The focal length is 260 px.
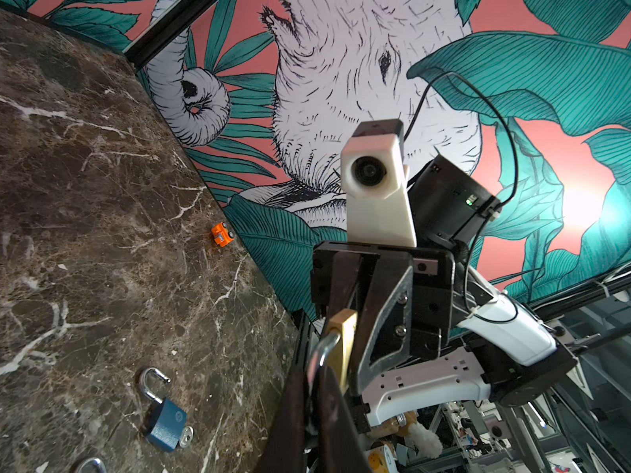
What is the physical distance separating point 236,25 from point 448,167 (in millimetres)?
599

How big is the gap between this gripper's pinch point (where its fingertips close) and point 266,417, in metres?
0.437

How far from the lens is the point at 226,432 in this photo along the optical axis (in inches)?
14.53

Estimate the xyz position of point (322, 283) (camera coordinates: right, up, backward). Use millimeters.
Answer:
(5, -34, -205)

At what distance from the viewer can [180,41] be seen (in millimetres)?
597

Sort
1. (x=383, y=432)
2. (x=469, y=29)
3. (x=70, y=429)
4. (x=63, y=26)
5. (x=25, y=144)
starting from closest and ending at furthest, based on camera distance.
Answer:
(x=70, y=429) → (x=25, y=144) → (x=63, y=26) → (x=469, y=29) → (x=383, y=432)

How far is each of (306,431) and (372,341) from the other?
0.071 metres

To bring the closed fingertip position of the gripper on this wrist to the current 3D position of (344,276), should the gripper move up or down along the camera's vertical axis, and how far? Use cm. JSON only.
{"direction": "up", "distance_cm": 2.4}

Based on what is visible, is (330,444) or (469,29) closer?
(330,444)

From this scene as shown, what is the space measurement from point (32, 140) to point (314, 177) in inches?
19.43

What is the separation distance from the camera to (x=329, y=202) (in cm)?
68.4

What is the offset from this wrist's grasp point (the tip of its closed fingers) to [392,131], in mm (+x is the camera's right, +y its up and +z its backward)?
(49, 107, -63)

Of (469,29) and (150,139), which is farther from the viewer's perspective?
(469,29)

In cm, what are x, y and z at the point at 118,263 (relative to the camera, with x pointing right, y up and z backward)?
(-25.1, -3.1, -33.2)

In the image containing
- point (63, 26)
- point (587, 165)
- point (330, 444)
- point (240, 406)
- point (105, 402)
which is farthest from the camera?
point (587, 165)

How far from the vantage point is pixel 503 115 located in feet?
1.924

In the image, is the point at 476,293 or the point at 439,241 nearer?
the point at 439,241

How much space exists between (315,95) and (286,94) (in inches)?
2.72

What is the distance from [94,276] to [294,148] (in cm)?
47.3

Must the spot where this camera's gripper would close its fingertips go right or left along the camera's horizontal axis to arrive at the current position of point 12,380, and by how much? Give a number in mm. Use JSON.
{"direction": "left", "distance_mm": 239}

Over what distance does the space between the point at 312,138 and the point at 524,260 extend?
0.614 m

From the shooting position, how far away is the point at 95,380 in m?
0.259

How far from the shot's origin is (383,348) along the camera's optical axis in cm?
16.5

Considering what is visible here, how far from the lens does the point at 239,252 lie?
1.990ft

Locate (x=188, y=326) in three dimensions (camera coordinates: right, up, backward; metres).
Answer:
(-0.187, -0.123, -0.390)

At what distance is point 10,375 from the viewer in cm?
20.9

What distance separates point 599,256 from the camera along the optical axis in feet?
2.214
